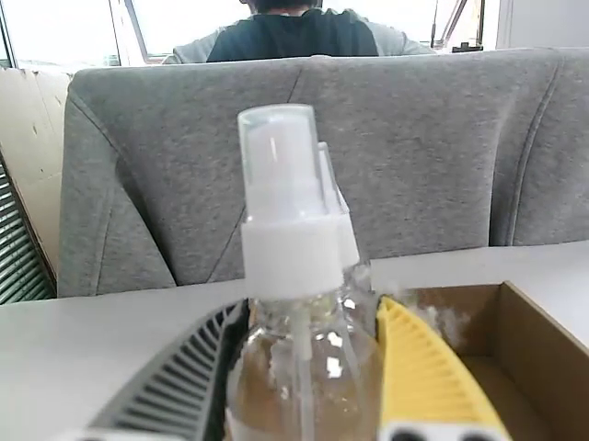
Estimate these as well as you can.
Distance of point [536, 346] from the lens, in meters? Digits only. 0.224
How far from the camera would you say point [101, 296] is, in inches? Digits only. 16.4
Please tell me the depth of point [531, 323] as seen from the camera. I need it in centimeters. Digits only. 22.7
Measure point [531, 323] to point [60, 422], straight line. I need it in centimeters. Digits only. 28.1
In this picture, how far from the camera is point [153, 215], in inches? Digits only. 15.5
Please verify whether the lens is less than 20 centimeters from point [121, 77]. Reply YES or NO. NO
